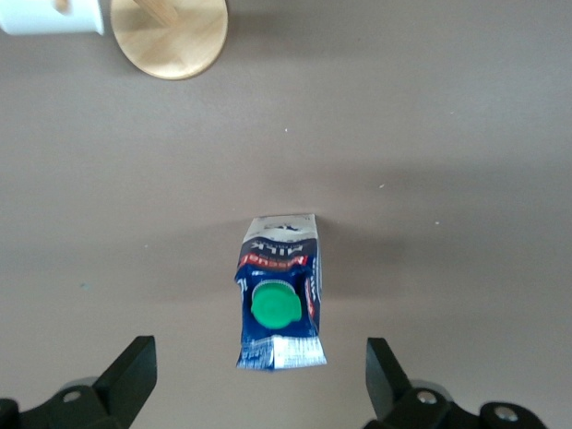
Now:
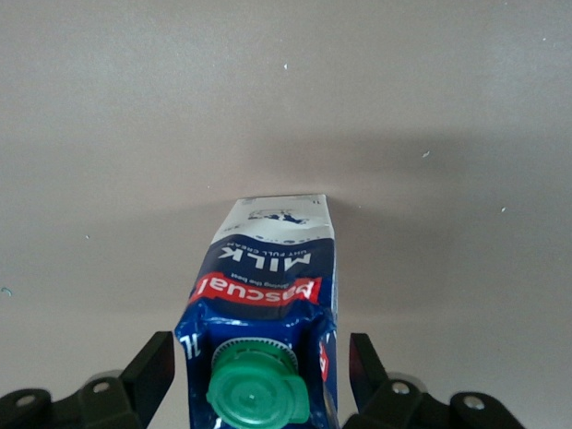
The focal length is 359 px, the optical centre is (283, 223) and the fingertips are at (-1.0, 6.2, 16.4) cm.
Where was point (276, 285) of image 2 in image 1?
[283, 260]
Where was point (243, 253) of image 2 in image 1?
[263, 245]
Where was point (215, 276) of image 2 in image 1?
[251, 254]
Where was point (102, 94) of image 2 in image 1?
[163, 148]
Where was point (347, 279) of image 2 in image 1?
[330, 274]
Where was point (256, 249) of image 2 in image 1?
[271, 244]
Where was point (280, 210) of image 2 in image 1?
[283, 223]
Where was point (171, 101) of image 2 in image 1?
[209, 152]
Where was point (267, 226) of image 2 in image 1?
[276, 232]
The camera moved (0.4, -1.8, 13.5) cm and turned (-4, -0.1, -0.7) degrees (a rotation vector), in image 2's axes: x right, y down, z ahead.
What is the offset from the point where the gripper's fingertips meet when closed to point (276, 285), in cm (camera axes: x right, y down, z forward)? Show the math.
Same point in image 1: (283, 260)
Lens distortion: small
With the camera's turn undone = (283, 260) rotated by (4, 0.1, 0.7) degrees = (283, 235)
Parallax in y = 235 − 285 = -50 px
Pixels from centre = 235 − 223 = 12 px
Depth = (focal length × move down − pixels from centre × move ahead) ÷ parallax = (359 × (-1.8) − 12 × 13.5) ÷ (-50) = (-646.2 − 162) ÷ (-50) = -808.2 ÷ (-50) = 16.2 cm
Right of the camera = (x − centre x) × depth ÷ focal length = (276 − 283) × 16.2 ÷ 359 = -0.3 cm
Down from the camera = (y − centre y) × depth ÷ focal length = (285 − 223) × 16.2 ÷ 359 = 2.8 cm
From the fingertips = (right, down, depth) − fingertips = (-0.3, 2.8, 16.2) − (-1.0, 6.2, 16.4) = (0.7, -3.4, -0.2) cm
If I closed now, would that point be between the fingertips? no
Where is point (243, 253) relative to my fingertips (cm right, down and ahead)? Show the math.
Same point in image 1: (263, 245)
Lens distortion: small
With the camera's turn undone = (263, 245) rotated by (4, 0.1, 0.7) degrees = (264, 220)
Parallax in y = 220 − 253 = -33 px
Pixels from centre = 220 − 223 = -3 px
Depth = (focal length × move down − pixels from centre × move ahead) ÷ parallax = (359 × (-1.8) − (-3) × 13.5) ÷ (-33) = (-646.2 − (-40.5)) ÷ (-33) = -605.7 ÷ (-33) = 18.4 cm
Right of the camera = (x − centre x) × depth ÷ focal length = (243 − 283) × 18.4 ÷ 359 = -2.1 cm
Down from the camera = (y − centre y) × depth ÷ focal length = (253 − 223) × 18.4 ÷ 359 = 1.5 cm
From the fingertips = (right, down, depth) − fingertips = (-2.1, 1.5, 18.4) − (-1.0, 6.2, 16.4) = (-1.1, -4.7, 2.0) cm
If I closed now, would that point be between the fingertips? no
